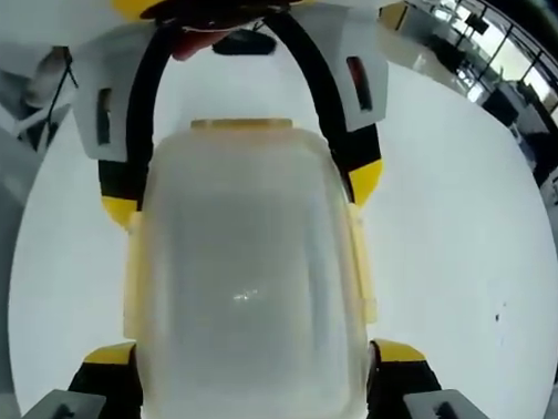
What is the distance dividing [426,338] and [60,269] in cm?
35.1

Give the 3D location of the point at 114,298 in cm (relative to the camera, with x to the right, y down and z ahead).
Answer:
(-12.9, 6.8, 14.2)

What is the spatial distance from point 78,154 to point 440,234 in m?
0.419

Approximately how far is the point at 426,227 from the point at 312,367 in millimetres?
181

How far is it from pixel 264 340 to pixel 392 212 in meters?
0.168

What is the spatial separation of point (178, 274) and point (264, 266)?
6.0 cm

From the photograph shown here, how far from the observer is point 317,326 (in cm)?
14.6

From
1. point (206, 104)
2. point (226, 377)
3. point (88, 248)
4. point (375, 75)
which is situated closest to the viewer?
point (375, 75)

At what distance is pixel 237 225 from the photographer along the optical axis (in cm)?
16.7

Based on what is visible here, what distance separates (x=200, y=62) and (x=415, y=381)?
0.397 meters

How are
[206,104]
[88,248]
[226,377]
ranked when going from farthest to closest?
[206,104] → [88,248] → [226,377]

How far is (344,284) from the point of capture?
0.160 meters

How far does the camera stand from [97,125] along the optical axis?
66 millimetres

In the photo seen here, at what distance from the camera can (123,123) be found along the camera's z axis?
6.8 cm

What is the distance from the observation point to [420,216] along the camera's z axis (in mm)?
220

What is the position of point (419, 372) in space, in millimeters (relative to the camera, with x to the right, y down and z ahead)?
(62, 65, 67)

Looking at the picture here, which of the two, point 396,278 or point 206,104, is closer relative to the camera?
point 396,278

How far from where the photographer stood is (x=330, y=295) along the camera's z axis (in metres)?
0.156

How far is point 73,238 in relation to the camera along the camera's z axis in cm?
15.4

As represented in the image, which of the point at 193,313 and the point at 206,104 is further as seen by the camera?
the point at 206,104

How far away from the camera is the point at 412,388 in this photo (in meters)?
0.059

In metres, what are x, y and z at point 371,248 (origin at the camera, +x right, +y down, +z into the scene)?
(0.082, 0.033, 0.194)

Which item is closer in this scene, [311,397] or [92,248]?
[311,397]
